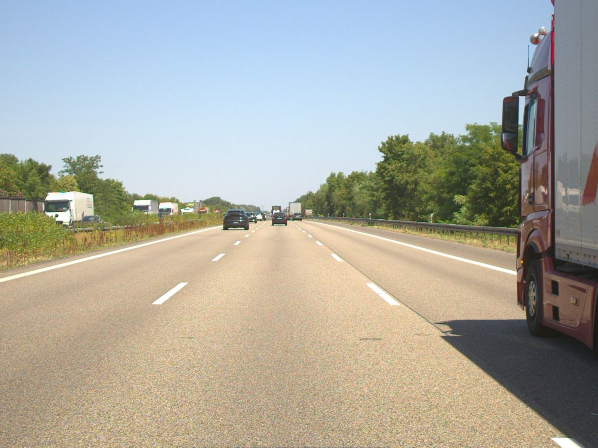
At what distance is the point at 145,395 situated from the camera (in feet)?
33.0

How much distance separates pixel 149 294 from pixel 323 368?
996 centimetres

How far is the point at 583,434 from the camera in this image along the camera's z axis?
8463mm

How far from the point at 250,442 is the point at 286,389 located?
7.64 feet

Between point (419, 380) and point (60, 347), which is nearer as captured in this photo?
point (419, 380)

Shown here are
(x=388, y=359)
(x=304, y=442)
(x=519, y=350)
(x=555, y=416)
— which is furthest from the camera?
(x=519, y=350)

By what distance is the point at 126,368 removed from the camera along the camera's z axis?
1167cm

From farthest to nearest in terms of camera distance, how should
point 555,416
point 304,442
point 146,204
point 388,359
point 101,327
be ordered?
point 146,204 → point 101,327 → point 388,359 → point 555,416 → point 304,442

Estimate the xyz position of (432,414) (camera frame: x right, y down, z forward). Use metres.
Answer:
(0.96, 1.37, 9.22)

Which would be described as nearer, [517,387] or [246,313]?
[517,387]

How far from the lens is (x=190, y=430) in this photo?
332 inches

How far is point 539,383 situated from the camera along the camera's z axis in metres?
10.9

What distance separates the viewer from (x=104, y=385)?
1062cm

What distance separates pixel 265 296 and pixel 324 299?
1064mm

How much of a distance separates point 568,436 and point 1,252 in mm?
27024

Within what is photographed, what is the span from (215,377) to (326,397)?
147 centimetres

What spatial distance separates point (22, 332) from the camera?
14934mm

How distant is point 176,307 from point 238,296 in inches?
86.1

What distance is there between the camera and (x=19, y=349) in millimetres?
13195

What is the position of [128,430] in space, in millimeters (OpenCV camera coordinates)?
(-1138, 1366, 8522)

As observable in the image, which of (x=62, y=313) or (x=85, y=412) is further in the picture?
(x=62, y=313)

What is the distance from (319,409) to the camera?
9.37 m

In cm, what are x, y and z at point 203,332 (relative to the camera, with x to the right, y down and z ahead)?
(-114, 128, 1525)
